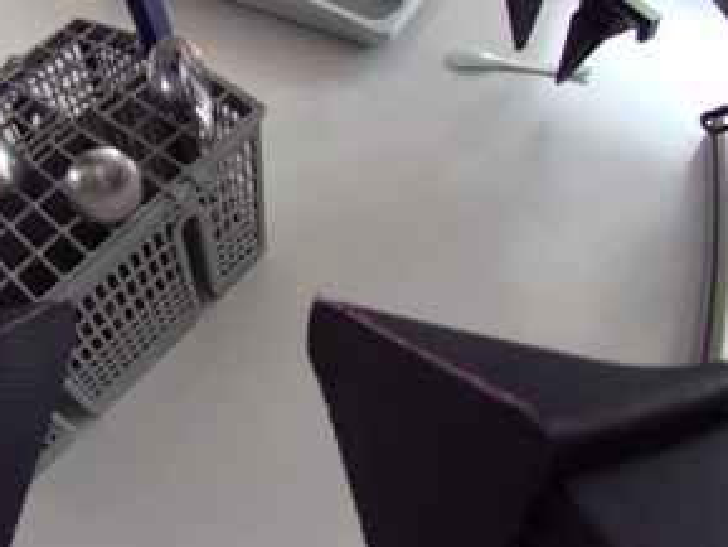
In the real scene, the basket near (x=41, y=238) and the surface at (x=510, y=225) are separated by 29.0cm, point to point.
Of the surface at (x=255, y=316) and the basket near (x=41, y=238), the shallower in depth is the basket near (x=41, y=238).
The z-distance from the camera to the surface at (x=386, y=512) is 8.4cm.
As for the surface at (x=333, y=54) and the surface at (x=510, y=225), the farther away is the surface at (x=333, y=54).
From the lens, the surface at (x=336, y=26) is about 45.0cm away.
The straight-line distance between the surface at (x=336, y=26) and the surface at (x=333, y=54) is 2.4cm.
Seen from the camera, the surface at (x=557, y=127) lies at a depth of 43.8cm.
The camera is separated from the surface at (x=555, y=109) by 44.8cm.
